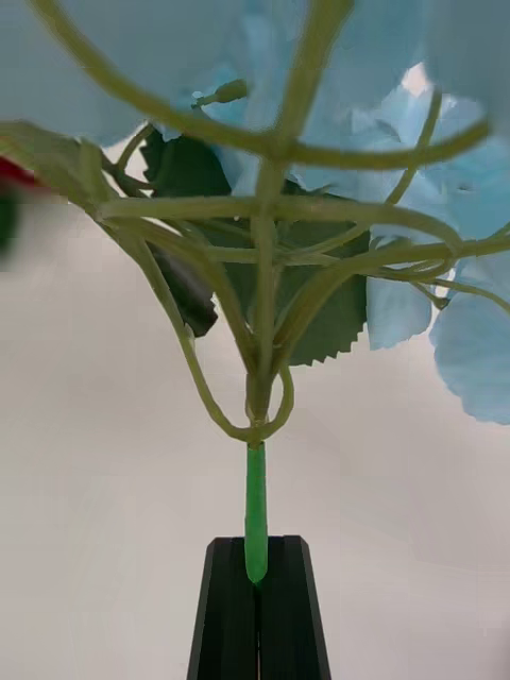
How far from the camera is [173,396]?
0.28 m

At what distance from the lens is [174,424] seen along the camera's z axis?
28.0 cm

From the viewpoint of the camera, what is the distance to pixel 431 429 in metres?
0.26

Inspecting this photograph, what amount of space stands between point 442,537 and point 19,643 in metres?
0.29

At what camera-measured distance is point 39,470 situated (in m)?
0.29

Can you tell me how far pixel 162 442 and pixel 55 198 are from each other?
18.8cm

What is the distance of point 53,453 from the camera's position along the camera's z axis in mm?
288

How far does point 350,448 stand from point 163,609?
6.49 inches

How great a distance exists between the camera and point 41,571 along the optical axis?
286mm

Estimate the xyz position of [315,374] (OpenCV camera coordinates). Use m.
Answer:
(0.042, 0.021, 0.270)

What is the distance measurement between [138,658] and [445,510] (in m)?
0.23

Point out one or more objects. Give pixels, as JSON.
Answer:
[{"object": "green stem", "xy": [256, 520]}, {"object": "pale blue petals", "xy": [469, 341]}]

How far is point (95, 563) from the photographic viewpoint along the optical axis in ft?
0.93

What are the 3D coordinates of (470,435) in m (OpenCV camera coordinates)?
(0.138, 0.059, 0.259)

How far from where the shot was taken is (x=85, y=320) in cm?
28.9
